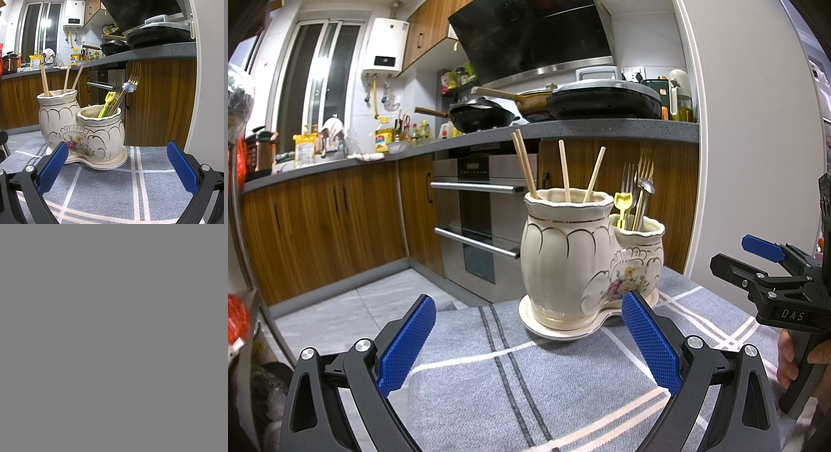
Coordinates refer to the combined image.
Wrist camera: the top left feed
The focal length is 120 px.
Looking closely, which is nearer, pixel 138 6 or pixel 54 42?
pixel 138 6

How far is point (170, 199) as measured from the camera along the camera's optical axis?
0.490 feet

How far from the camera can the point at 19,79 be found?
114.3 centimetres

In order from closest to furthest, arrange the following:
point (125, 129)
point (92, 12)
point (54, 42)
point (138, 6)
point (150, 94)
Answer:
point (150, 94) → point (125, 129) → point (138, 6) → point (92, 12) → point (54, 42)

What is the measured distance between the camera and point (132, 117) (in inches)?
24.51

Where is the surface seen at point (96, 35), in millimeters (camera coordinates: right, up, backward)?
(-261, 1225, -1711)

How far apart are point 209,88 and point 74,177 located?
0.315m

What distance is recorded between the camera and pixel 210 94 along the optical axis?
17.8 cm

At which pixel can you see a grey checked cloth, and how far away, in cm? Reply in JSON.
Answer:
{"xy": [110, 193], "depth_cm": 17.7}

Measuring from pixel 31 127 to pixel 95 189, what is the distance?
158.0cm

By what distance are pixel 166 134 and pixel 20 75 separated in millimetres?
1580

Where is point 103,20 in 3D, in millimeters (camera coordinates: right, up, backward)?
(-145, 1343, -1450)

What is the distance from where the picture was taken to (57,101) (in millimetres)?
194

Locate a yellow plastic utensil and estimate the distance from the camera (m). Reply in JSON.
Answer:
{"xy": [108, 102], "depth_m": 0.246}

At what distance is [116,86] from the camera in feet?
2.302

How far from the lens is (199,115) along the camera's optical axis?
21.1 cm

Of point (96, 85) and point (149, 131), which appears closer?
point (149, 131)

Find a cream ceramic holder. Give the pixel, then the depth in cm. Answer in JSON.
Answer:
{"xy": [82, 129], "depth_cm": 20.1}

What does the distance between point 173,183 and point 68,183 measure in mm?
198

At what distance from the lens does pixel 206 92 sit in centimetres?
18.8
